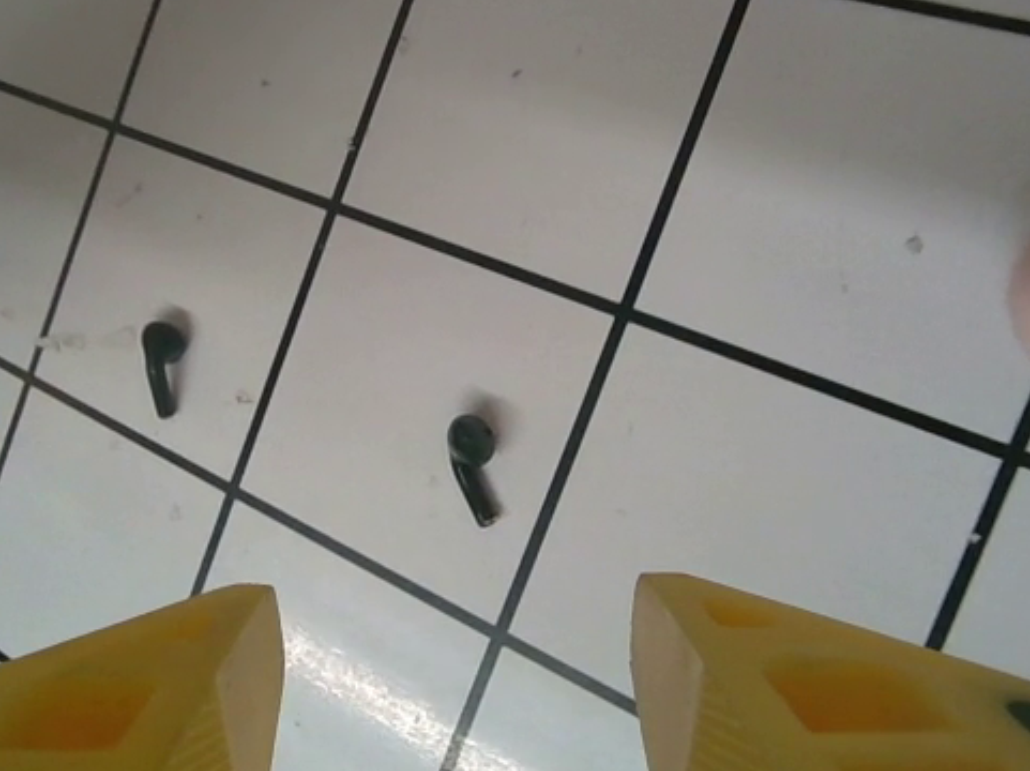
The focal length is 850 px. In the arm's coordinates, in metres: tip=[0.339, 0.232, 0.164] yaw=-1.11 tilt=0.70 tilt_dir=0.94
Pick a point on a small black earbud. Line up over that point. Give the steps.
Small black earbud: at (165, 345)
Going straight down, the gripper lands at: (647, 511)
Gap right in the picture ~ -0.157 m
Gap up in the picture ~ 0.053 m
Picture right, in the arm's axes = (cos(yaw), sin(yaw)) = (cos(-1.11), sin(-1.11)) = (0.445, -0.896)
Picture up, in the arm's axes = (-sin(yaw), cos(yaw)) = (0.896, 0.445)
Move = gap right * picture right + gap up * picture up = -0.157 * (0.445, -0.896) + 0.053 * (0.896, 0.445) = (-0.022, 0.164) m
New position = tip + move = (0.339, 0.232) + (-0.022, 0.164) = (0.317, 0.396) m
Length of the move = sqrt((-0.022)**2 + 0.164**2) = 0.165 m
Lined up to begin with (within 0.02 m)? 0.165 >= 0.02, so no
